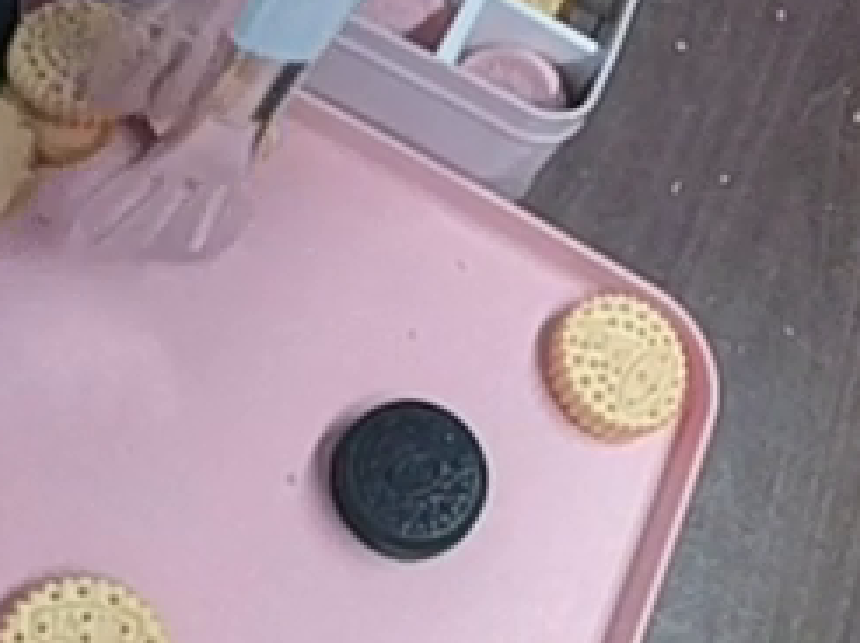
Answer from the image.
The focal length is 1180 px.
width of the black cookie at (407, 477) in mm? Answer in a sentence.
Measured across, the black cookie at (407, 477) comes to 46 mm.
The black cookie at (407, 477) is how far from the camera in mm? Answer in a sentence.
From the viewpoint of this photo, the black cookie at (407, 477) is 337 mm away.
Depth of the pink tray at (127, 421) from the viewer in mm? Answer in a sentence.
The estimated depth of the pink tray at (127, 421) from the camera is 331 mm.
